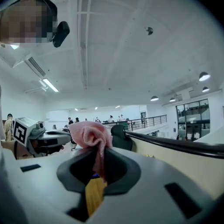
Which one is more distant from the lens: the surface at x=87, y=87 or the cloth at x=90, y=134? the surface at x=87, y=87
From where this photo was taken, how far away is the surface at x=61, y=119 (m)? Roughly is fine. 4.0m
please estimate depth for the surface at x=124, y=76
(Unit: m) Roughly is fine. 3.4m
